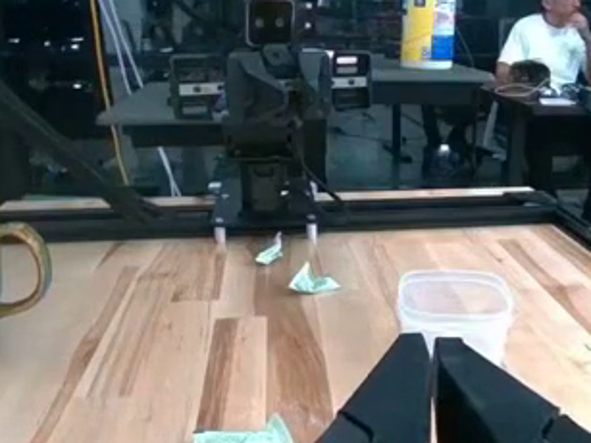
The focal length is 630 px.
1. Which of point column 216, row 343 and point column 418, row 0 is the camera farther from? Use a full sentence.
Of point column 216, row 343 and point column 418, row 0, the more remote from the camera is point column 418, row 0.
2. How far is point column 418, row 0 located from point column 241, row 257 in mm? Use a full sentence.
Between point column 418, row 0 and point column 241, row 257, the distance is 823mm.
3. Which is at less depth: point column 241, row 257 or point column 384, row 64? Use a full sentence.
Looking at point column 241, row 257 and point column 384, row 64, the camera sits closer to point column 241, row 257.
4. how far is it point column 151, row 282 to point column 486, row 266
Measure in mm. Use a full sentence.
The direct distance between point column 151, row 282 and point column 486, row 266 works out to 338mm.
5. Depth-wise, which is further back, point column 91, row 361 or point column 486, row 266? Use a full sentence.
Comparing point column 486, row 266 and point column 91, row 361, the more distant object is point column 486, row 266.
